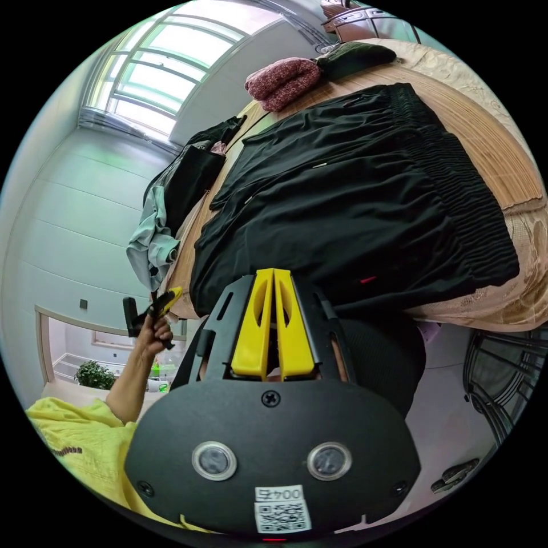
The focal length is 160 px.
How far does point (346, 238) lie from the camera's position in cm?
19.0

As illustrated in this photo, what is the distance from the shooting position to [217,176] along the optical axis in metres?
0.85

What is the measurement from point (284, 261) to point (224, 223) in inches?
12.04

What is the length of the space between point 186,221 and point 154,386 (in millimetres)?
3824

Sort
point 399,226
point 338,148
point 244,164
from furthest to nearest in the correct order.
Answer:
point 244,164, point 338,148, point 399,226

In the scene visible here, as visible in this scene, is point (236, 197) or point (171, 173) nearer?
point (236, 197)

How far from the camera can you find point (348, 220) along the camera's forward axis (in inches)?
7.71

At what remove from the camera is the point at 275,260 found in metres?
0.28

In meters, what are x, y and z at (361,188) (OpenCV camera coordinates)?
(0.122, -0.123, 0.180)

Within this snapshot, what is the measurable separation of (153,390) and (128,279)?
8.124 ft

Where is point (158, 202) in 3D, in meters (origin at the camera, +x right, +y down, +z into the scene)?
(-0.824, -0.544, 0.913)

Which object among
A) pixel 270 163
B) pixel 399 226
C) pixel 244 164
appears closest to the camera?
pixel 399 226

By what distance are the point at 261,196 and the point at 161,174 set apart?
52.92 inches

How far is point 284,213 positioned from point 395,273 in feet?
0.68

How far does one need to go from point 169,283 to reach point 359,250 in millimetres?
1103

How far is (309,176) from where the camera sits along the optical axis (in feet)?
0.84

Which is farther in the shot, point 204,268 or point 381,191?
point 204,268

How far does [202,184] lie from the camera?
33.47 inches

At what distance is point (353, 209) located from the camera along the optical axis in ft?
0.63

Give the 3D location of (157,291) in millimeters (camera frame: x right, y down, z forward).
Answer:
(-932, 114, 1096)

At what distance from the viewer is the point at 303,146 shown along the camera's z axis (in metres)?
0.32

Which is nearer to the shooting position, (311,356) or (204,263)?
(311,356)

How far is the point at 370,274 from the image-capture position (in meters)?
0.17
